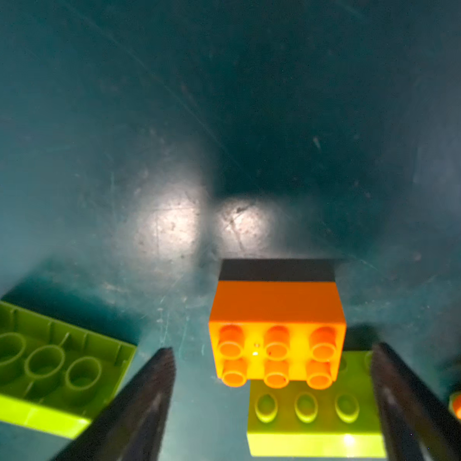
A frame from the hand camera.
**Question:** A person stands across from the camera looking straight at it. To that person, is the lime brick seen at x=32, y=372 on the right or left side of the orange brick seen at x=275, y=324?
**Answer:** right

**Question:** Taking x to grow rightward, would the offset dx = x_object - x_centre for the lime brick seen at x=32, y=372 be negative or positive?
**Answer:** negative

